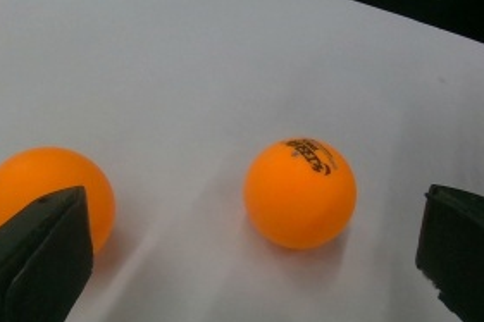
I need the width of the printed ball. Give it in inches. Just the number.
1.5
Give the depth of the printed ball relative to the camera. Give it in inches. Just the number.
4.7
